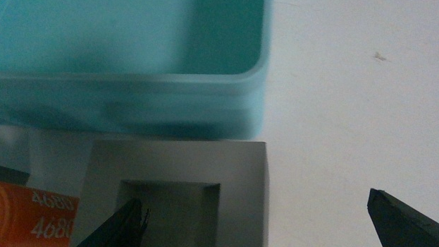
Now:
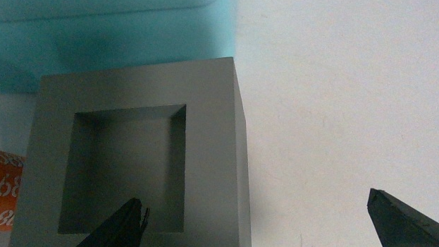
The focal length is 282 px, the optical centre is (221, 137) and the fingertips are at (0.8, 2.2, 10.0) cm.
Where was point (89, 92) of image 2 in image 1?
[135, 163]
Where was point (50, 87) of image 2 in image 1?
[101, 155]
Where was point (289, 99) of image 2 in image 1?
[312, 159]
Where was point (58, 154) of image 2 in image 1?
[103, 215]
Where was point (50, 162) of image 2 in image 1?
[96, 222]
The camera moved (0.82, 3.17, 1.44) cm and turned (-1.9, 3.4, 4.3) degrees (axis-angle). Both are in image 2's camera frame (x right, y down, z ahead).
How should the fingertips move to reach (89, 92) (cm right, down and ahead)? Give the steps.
In image 1: (135, 163)
Lens distortion: small
Without the rotation = (135, 163) rotated by (1.9, -3.4, -4.3) degrees = (119, 161)
Parallax in y = 161 − 92 = 69 px
Pixels from centre = 161 − 137 = 24 px
Depth = (focal length × move down − pixels from centre × move ahead) / parallax = (282 × 3.17 − 24 × 1.44) / 69 = (893.94 − 34.56) / 69 = 859.38 / 69 = 12.5 cm
Right of the camera = (x − centre x) × depth / focal length = (89 − 221) × 12.5 / 282 = -5.9 cm
Down from the camera = (y − centre y) × depth / focal length = (92 − 137) × 12.5 / 282 = -2.0 cm
Offset = (right, down, depth) − fingertips = (-5.9, -2.0, 12.5) − (0.8, 2.2, 10.0) = (-6.7, -4.2, 2.5) cm
If I closed now, would that point be between the fingertips? no
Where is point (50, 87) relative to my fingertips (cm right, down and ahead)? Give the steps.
In image 1: (101, 155)
Lens distortion: small
Without the rotation = (101, 155) rotated by (1.9, -3.4, -4.3) degrees = (82, 156)
Parallax in y = 156 − 87 = 69 px
Pixels from centre = 156 − 137 = 19 px
Depth = (focal length × move down − pixels from centre × move ahead) / parallax = (282 × 3.17 − 19 × 1.44) / 69 = (893.94 − 27.36) / 69 = 866.58 / 69 = 12.6 cm
Right of the camera = (x − centre x) × depth / focal length = (50 − 221) × 12.6 / 282 = -7.6 cm
Down from the camera = (y − centre y) × depth / focal length = (87 − 137) × 12.6 / 282 = -2.2 cm
Offset = (right, down, depth) − fingertips = (-7.6, -2.2, 12.6) − (0.8, 2.2, 10.0) = (-8.4, -4.4, 2.6) cm
If I closed now, would that point be between the fingertips? no
